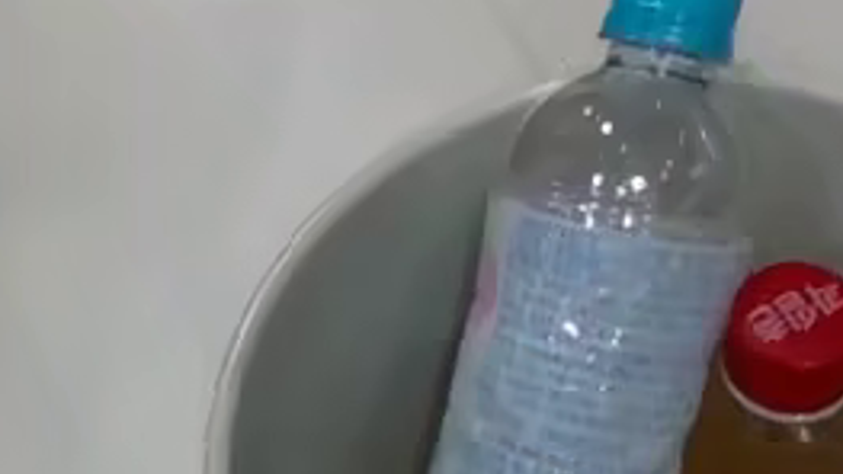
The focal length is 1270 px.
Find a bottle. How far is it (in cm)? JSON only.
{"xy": [613, 254], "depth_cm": 28.3}
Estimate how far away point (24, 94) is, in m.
0.70
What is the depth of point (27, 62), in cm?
71.9
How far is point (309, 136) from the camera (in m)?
0.64
